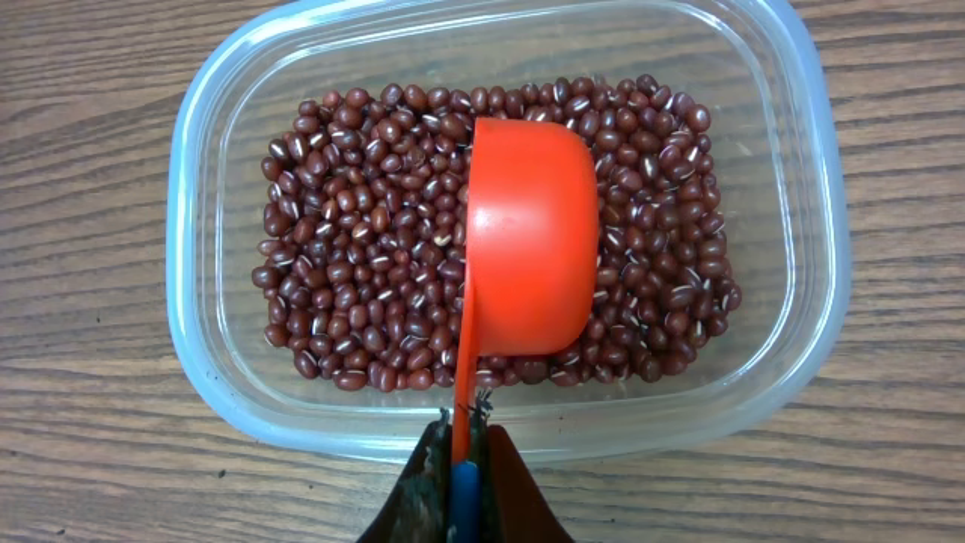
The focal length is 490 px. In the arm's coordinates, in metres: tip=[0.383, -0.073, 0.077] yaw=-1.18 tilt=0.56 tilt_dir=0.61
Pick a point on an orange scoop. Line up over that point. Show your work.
Orange scoop: pixel (531, 219)
Where the gripper would land: (510, 393)
Gap right in the image: about 0.011 m
Gap up in the image: about 0.045 m
Image right, in the arm's axes = (cos(yaw), sin(yaw)) = (cos(-1.18), sin(-1.18)) = (0.381, -0.925)
Image up, in the arm's axes = (-sin(yaw), cos(yaw)) = (0.925, 0.381)
Move = gap right * image right + gap up * image up = 0.011 * (0.381, -0.925) + 0.045 * (0.925, 0.381) = (0.046, 0.007) m
New position = tip + move = (0.383, -0.073) + (0.046, 0.007) = (0.429, -0.066) m
Length of the move = sqrt(0.046^2 + 0.007^2) = 0.047 m
Lined up before the move (within 0.02 m)? 0.047 >= 0.02, so no
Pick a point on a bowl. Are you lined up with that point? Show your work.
Bowl: pixel (726, 50)
Where the gripper would land: (510, 393)
Gap right in the image: about 0.080 m
Gap up in the image: about 0.124 m
Image right, in the arm's axes = (cos(yaw), sin(yaw)) = (cos(-1.18), sin(-1.18)) = (0.381, -0.925)
Image up, in the arm's axes = (-sin(yaw), cos(yaw)) = (0.925, 0.381)
Move = gap right * image right + gap up * image up = 0.080 * (0.381, -0.925) + 0.124 * (0.925, 0.381) = (0.145, -0.027) m
New position = tip + move = (0.383, -0.073) + (0.145, -0.027) = (0.528, -0.100) m
Length of the move = sqrt(0.145^2 + (-0.027)^2) = 0.147 m
Lined up (within 0.02 m)? 0.147 >= 0.02, so no
